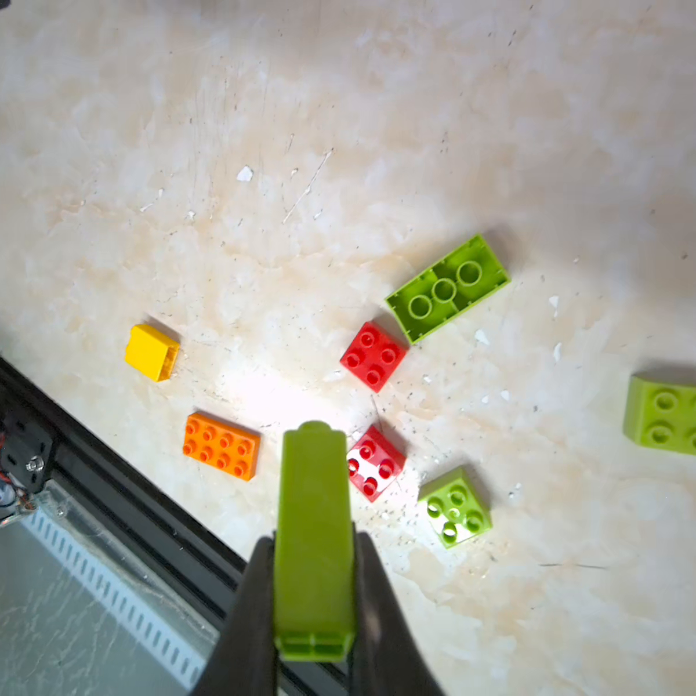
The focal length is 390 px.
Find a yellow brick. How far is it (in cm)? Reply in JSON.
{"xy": [149, 354], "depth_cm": 32.2}
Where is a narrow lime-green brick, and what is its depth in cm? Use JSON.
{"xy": [316, 619], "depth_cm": 7.1}
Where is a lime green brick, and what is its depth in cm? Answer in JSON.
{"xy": [459, 518], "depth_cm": 23.8}
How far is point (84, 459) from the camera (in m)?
0.381
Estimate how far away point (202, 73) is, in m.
0.302
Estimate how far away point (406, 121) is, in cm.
25.2
